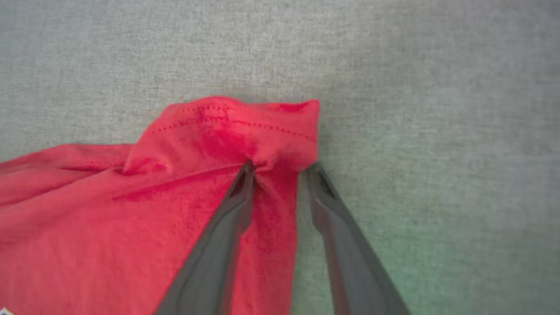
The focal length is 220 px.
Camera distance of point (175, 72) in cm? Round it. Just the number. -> 12
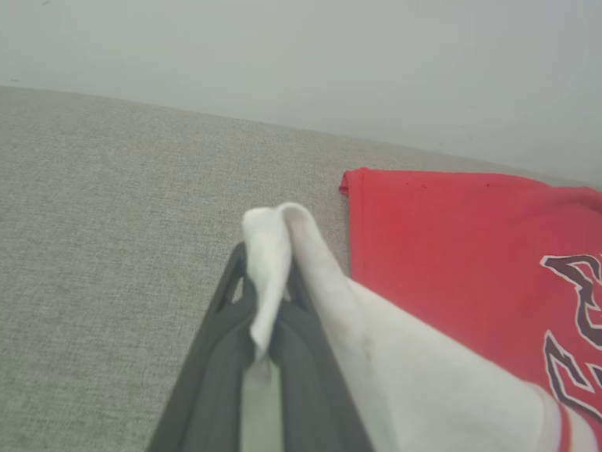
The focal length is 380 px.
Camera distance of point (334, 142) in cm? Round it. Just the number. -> 37
